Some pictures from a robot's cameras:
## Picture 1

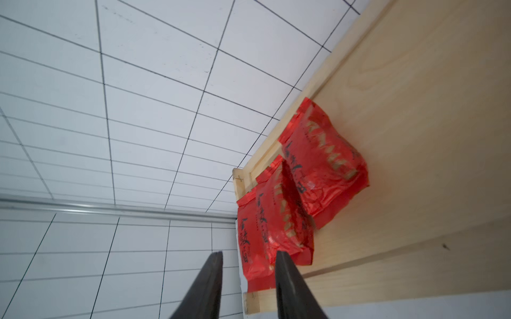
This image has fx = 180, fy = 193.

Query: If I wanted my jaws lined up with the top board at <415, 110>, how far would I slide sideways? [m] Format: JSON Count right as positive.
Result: {"right_m": 0.10}
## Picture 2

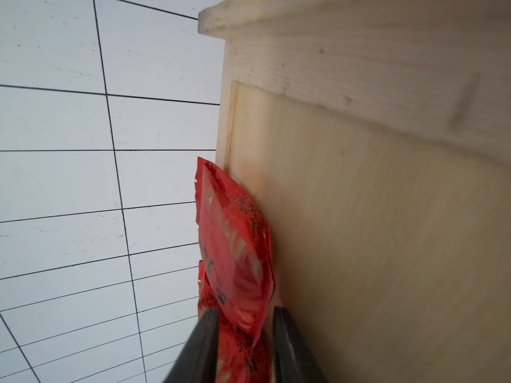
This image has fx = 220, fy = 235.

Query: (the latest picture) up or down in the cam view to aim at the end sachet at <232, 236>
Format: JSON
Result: {"estimate": "up"}
